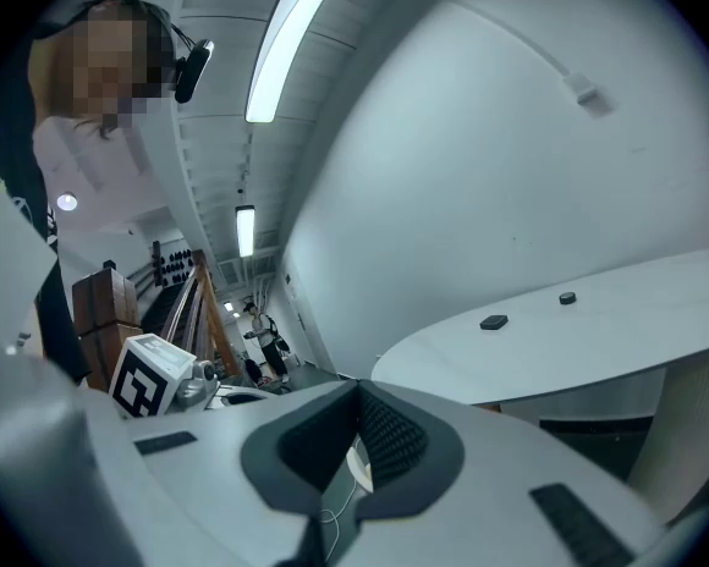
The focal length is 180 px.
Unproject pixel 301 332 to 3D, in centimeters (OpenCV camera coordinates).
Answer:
(-112.1, 103.8, 373.7)

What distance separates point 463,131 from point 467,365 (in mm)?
904

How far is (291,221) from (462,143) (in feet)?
7.547

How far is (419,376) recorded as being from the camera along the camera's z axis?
413 millimetres

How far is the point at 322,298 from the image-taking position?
91.15 inches

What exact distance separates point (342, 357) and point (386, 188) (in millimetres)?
2035

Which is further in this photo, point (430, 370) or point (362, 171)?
point (362, 171)

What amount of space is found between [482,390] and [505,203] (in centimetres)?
69.7

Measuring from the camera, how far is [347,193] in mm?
1344

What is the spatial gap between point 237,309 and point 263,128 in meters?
4.182

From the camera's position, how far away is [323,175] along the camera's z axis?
1544 millimetres

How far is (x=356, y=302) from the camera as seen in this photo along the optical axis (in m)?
1.682

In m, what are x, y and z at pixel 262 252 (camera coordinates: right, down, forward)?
(-1.672, -0.570, 3.147)

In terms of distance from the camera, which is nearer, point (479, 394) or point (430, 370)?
point (479, 394)

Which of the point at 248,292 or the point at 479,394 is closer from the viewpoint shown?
the point at 479,394

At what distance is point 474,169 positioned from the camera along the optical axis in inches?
24.55

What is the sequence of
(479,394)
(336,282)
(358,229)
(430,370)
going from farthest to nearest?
(336,282) → (358,229) → (430,370) → (479,394)

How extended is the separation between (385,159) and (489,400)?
3.914 feet

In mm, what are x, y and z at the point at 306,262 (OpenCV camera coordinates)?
(-638, -284, 2400)

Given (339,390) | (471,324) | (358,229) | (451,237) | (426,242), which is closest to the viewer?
(339,390)

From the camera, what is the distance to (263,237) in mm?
3121

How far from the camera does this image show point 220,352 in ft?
6.488

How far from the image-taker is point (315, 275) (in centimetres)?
226.4
